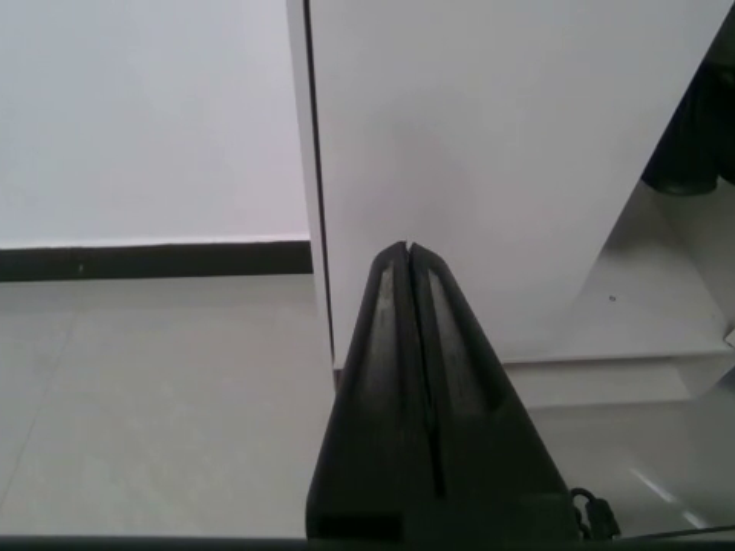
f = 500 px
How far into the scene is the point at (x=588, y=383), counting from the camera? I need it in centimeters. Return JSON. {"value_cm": 73.6}
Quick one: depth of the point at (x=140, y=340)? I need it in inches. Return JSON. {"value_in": 30.0}
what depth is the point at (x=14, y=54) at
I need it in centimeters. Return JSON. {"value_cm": 56.9}
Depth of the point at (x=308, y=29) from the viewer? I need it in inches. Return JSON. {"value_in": 11.4}
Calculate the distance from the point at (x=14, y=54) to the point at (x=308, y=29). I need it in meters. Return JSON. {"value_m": 0.481}
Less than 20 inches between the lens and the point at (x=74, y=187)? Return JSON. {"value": false}
